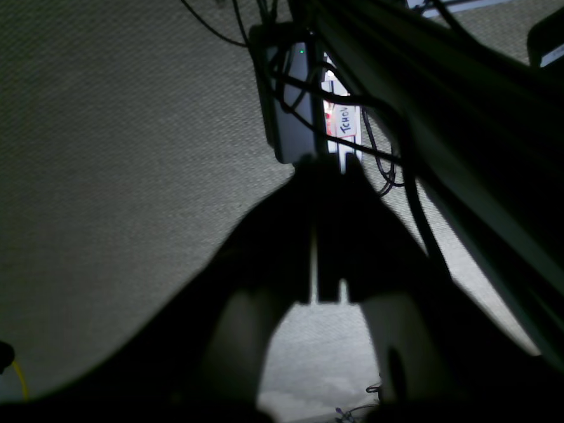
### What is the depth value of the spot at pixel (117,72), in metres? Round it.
0.64 m

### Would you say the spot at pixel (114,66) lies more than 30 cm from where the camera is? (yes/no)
yes

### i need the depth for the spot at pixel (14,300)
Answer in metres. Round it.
0.94 m

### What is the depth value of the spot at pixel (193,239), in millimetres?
869 mm

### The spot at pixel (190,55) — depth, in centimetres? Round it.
63 cm

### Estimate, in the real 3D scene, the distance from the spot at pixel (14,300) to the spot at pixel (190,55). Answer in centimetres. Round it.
77 cm

